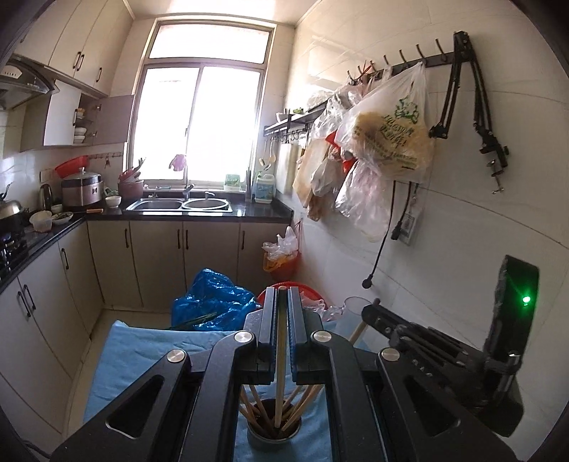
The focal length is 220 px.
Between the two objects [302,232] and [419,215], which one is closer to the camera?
[419,215]

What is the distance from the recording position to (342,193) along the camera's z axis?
665 millimetres

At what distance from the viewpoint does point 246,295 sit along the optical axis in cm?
81.8

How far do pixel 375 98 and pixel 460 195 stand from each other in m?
0.326

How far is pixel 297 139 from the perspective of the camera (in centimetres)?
135.4

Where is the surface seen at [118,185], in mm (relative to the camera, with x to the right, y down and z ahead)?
(-1273, -401, 1308)

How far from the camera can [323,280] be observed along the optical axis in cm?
106.5

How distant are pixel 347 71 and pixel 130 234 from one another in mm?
1522

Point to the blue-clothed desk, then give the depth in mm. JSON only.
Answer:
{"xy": [142, 351], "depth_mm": 394}

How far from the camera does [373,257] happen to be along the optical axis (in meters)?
0.730

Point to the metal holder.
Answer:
(274, 435)

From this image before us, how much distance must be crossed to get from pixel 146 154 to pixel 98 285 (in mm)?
1169

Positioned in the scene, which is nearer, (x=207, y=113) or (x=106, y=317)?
(x=106, y=317)

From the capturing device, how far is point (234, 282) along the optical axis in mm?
1512

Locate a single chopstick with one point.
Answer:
[280, 372]

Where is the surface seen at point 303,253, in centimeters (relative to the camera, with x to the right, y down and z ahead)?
(12.3, 9.5, 128.7)

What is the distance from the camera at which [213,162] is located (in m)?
1.771

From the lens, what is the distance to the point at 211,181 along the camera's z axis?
1.812 m

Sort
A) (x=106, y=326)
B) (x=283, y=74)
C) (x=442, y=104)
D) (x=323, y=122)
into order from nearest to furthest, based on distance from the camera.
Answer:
(x=442, y=104) < (x=323, y=122) < (x=106, y=326) < (x=283, y=74)

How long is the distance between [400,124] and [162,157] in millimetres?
1853
